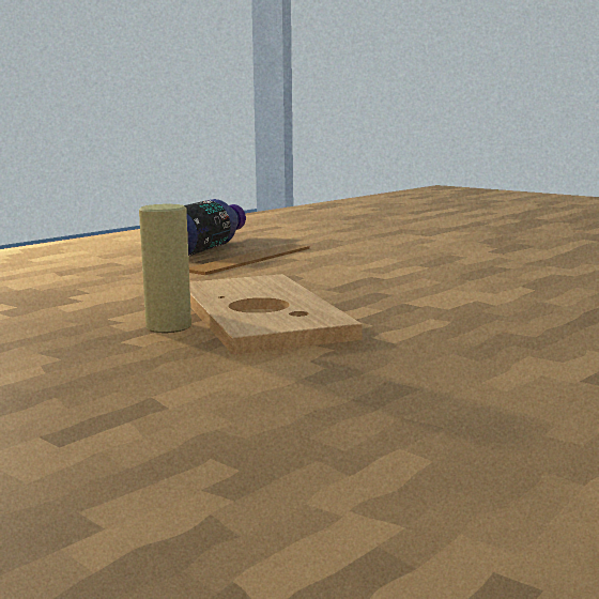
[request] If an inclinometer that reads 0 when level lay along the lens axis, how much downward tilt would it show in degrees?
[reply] 14
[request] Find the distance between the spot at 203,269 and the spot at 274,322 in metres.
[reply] 0.232
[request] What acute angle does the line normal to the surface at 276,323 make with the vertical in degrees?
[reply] 0
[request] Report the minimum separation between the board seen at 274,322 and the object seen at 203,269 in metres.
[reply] 0.072
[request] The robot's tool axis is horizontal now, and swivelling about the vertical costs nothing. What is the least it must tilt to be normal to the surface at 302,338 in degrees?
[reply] 0
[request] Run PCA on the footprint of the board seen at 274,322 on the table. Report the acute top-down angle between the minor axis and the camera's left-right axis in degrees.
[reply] 19
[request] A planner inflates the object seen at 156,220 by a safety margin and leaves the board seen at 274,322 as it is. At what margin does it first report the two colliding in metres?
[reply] 0.010
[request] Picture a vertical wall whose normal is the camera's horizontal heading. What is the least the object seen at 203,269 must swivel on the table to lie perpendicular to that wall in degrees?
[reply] 37
